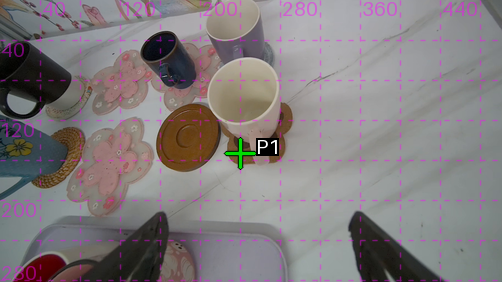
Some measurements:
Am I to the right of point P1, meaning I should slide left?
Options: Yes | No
Yes
